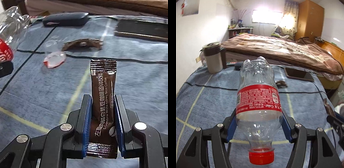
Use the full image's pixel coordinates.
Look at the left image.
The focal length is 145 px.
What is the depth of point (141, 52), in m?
0.274
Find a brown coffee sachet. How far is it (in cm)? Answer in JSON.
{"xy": [103, 95], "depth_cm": 10.8}
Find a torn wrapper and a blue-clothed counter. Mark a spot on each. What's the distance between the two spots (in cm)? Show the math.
Torn wrapper: at (84, 45), depth ~ 30.2 cm
Blue-clothed counter: at (151, 72), depth ~ 23.5 cm
Offset across the image ~ 13.2 cm
Depth offset = 30.2 - 23.5 = 6.7 cm
Straight-line distance = sqrt(offset across the image**2 + depth offset**2) = sqrt(13.2**2 + 6.7**2) = 14.8 cm
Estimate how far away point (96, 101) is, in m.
0.108
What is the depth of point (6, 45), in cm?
15.8
